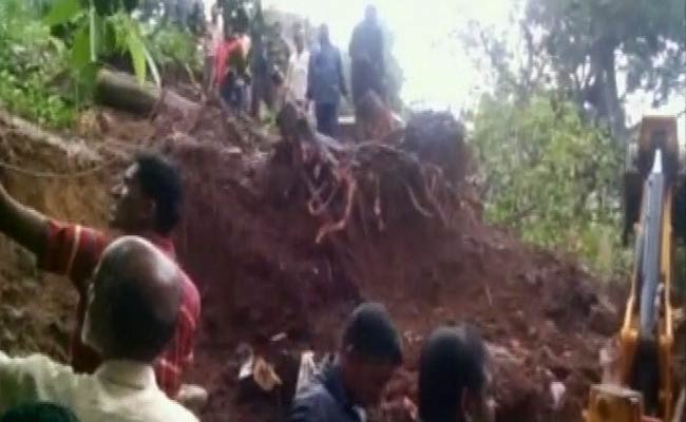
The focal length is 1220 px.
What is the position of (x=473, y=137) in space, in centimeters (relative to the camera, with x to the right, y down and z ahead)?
(150, -84, 1401)

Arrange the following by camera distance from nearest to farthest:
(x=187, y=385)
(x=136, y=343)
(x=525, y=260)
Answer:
(x=136, y=343) < (x=187, y=385) < (x=525, y=260)

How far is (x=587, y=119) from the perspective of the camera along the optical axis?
16047mm

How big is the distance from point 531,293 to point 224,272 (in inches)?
97.3

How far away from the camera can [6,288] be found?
6.18 meters

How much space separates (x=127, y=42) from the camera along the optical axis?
99.5 inches

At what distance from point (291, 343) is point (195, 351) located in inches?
24.9

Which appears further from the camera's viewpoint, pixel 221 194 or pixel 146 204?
pixel 221 194

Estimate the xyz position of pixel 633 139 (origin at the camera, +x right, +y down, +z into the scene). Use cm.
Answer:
(166, -41, 695)

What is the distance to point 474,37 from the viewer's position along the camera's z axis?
58.6 feet

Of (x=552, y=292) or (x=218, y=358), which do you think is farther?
(x=552, y=292)

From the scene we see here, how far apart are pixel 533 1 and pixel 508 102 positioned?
3.43 m

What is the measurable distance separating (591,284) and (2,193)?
280 inches

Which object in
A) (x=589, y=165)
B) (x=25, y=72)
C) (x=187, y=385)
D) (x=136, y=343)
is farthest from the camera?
(x=589, y=165)

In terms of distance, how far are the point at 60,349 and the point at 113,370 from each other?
162 inches

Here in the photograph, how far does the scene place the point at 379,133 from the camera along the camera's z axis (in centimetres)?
1117

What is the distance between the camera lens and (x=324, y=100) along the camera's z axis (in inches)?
455

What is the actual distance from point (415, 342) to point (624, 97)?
36.7 ft

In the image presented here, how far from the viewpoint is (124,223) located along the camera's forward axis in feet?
11.1

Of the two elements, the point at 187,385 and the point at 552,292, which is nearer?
the point at 187,385

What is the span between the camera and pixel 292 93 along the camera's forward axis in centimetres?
1201

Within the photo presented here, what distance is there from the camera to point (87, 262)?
3217 mm

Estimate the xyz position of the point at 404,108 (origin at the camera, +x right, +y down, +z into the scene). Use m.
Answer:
(0.75, -1.26, 14.90)
